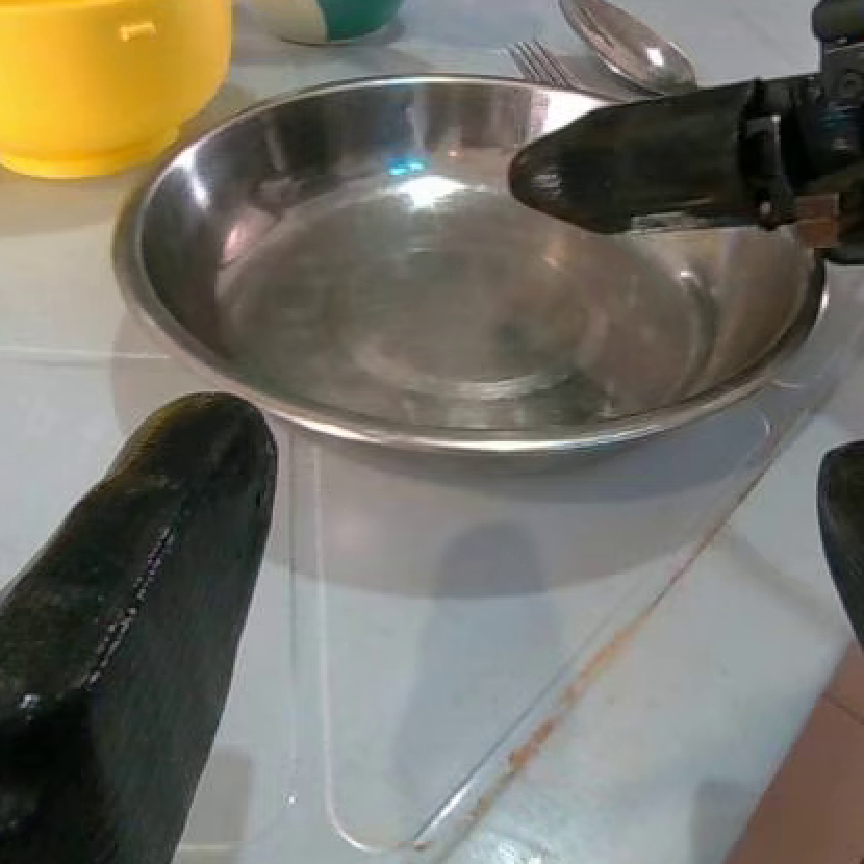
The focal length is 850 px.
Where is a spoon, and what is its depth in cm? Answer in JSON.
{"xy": [631, 48], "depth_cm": 33.4}
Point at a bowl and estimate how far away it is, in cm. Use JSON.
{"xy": [336, 252], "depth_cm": 23.0}
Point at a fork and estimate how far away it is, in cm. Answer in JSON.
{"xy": [538, 59], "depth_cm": 35.1}
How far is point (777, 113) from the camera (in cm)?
17.3
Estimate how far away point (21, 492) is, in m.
0.169
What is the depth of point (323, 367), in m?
0.202
